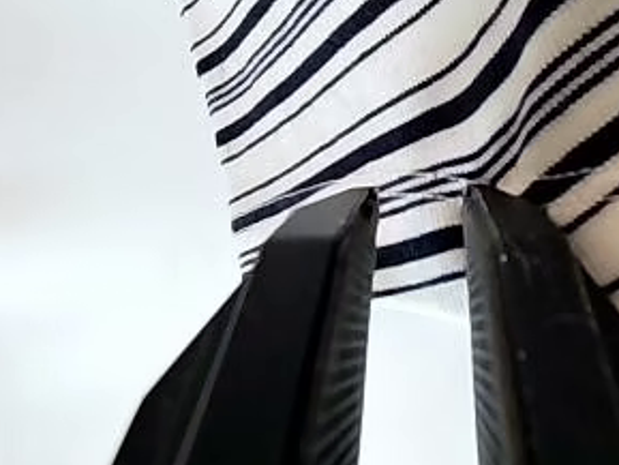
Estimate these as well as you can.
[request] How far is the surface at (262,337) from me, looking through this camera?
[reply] ~6.6 cm
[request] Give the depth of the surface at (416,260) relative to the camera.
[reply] ~10.8 cm
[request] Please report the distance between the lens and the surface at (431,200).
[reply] ~10.4 cm
